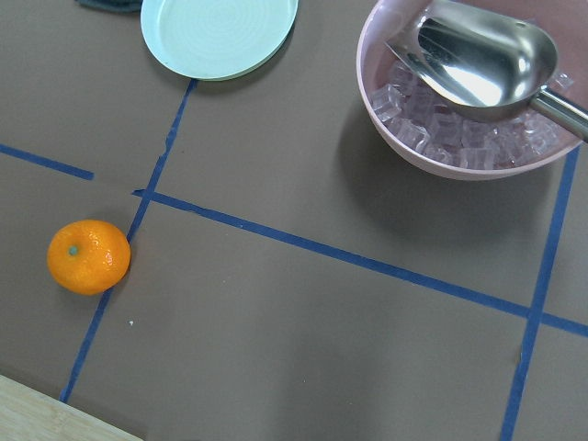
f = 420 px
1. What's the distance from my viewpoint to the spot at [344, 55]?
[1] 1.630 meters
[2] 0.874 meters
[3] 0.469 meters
[3]
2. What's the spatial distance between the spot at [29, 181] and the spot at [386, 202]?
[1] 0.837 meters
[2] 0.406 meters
[2]
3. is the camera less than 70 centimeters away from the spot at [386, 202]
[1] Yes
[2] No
[1]
